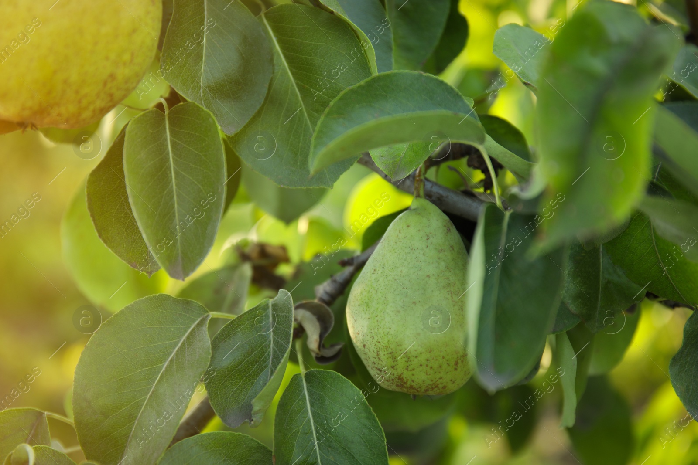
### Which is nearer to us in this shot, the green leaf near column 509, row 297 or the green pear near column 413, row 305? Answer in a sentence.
Pretty sure it's the green leaf.

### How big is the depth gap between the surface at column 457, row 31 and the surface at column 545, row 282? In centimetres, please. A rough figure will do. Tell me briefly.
Estimated 22 centimeters.

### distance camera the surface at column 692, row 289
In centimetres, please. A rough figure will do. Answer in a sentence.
The depth is 32 centimeters.

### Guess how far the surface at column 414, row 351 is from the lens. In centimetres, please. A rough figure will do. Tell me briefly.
Looks like 31 centimeters.

